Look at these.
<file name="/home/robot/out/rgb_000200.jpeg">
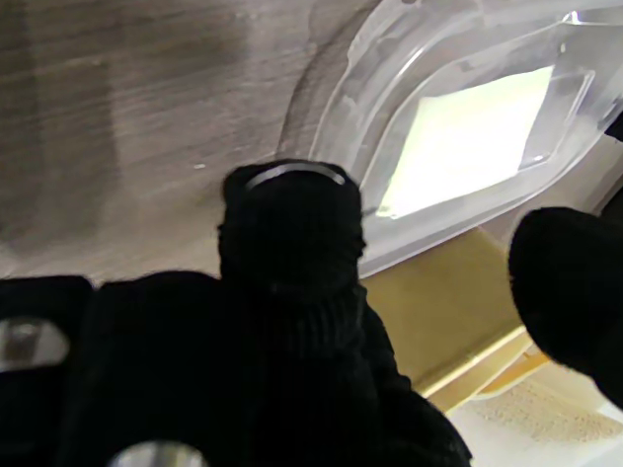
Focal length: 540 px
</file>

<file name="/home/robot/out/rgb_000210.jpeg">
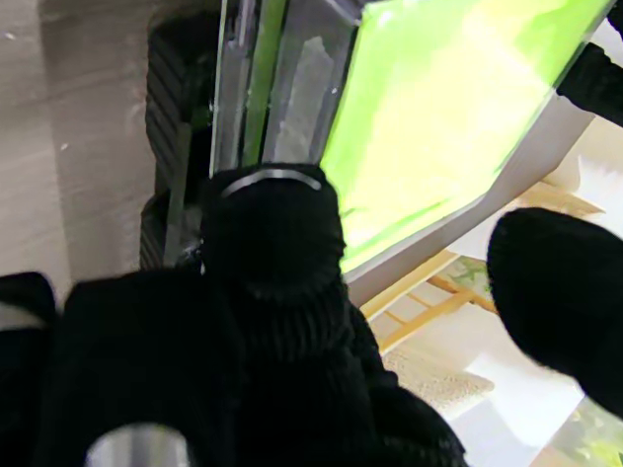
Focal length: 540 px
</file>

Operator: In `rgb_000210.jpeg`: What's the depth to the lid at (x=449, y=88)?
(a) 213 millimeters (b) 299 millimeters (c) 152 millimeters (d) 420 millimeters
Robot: (c)
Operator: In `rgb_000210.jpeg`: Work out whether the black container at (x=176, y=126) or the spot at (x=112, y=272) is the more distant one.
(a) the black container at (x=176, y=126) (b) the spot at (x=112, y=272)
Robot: (b)
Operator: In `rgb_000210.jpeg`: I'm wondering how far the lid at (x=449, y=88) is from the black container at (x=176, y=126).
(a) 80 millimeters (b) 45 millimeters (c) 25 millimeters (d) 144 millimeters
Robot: (a)
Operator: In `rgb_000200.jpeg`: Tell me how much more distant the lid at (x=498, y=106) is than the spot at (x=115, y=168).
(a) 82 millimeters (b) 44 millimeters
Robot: (a)
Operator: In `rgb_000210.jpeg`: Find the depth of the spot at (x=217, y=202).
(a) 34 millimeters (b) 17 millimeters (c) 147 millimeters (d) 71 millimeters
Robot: (d)
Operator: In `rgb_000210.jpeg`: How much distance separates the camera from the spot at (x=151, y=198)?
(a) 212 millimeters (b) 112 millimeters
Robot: (a)
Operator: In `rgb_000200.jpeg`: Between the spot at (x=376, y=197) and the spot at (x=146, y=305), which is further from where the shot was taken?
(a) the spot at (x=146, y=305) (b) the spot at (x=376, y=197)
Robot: (b)
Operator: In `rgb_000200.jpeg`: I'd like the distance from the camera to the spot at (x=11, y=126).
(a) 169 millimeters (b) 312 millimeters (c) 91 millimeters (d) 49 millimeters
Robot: (c)
